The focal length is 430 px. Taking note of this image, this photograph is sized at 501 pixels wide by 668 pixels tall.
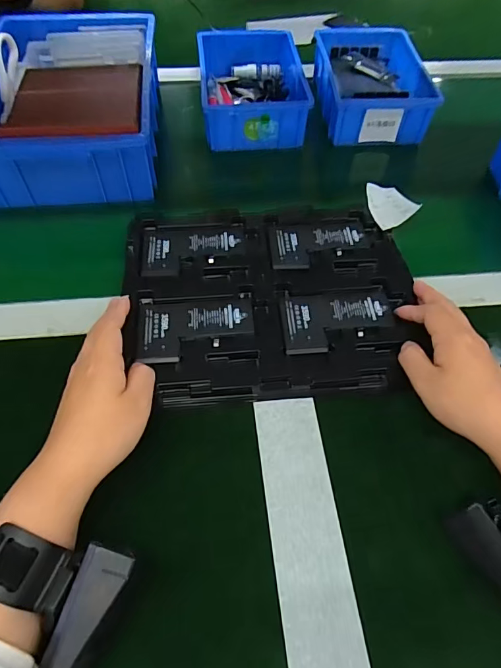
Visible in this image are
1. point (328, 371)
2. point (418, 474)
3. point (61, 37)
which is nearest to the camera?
point (418, 474)

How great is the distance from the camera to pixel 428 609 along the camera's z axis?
28.4 centimetres

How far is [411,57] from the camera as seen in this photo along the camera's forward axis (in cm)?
59.9

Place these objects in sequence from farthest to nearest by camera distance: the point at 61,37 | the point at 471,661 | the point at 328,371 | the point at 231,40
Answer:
1. the point at 231,40
2. the point at 61,37
3. the point at 328,371
4. the point at 471,661

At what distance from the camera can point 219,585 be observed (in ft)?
0.96

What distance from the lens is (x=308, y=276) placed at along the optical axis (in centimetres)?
42.1

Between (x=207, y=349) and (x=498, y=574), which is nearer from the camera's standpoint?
(x=498, y=574)

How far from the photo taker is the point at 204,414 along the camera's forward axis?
346 mm

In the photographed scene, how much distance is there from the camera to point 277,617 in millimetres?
282

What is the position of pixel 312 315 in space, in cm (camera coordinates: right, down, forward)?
(5.7, -1.7, 39.3)

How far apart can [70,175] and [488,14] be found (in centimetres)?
93.0

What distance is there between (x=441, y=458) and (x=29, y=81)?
1.940ft

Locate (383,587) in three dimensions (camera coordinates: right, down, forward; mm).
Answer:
(90, 171, 293)

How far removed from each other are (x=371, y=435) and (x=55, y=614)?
24.2cm

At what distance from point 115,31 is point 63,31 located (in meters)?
0.07

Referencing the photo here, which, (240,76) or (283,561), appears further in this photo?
(240,76)

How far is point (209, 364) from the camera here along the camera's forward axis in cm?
36.0

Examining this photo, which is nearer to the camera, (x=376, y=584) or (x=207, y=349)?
(x=376, y=584)

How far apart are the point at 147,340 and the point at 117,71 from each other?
35.8cm

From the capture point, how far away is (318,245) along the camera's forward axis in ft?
1.46

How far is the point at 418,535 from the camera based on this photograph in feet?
1.00

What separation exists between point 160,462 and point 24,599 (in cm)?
11.2

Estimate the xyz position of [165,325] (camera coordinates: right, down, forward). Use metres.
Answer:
(-0.076, -0.008, 0.386)
